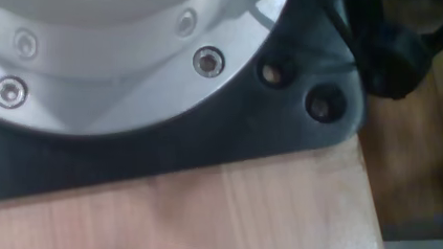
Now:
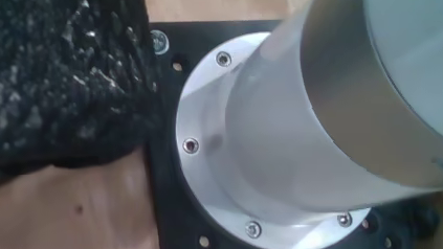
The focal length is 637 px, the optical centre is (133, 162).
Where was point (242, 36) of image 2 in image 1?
out of view
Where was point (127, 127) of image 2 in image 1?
out of view
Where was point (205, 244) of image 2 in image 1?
out of view
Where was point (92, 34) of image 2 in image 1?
out of view
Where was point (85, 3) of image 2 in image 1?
out of view
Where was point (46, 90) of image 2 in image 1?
out of view
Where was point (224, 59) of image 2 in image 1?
out of view
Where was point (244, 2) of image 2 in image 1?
out of view
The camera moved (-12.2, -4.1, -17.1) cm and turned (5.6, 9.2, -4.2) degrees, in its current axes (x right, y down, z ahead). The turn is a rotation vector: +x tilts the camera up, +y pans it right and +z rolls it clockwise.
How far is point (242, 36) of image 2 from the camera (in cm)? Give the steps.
Match in image 1: out of view, so can't triangulate
Depth: about 36.6 cm
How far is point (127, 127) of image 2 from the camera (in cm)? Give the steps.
Match in image 1: out of view, so can't triangulate
Depth: about 24.2 cm
